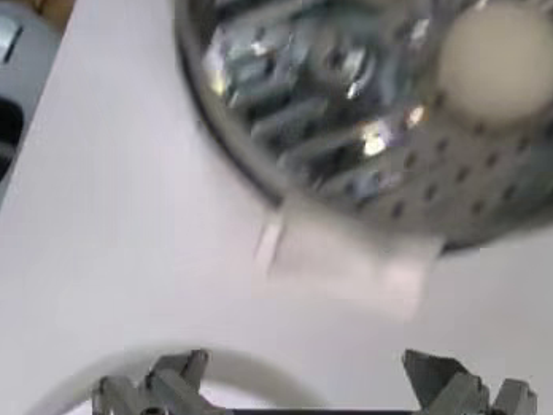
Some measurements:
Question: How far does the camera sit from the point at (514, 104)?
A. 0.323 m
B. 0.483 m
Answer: A. 0.323 m

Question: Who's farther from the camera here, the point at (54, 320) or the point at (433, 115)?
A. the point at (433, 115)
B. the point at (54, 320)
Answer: B. the point at (54, 320)

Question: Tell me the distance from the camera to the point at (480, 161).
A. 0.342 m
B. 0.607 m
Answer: A. 0.342 m

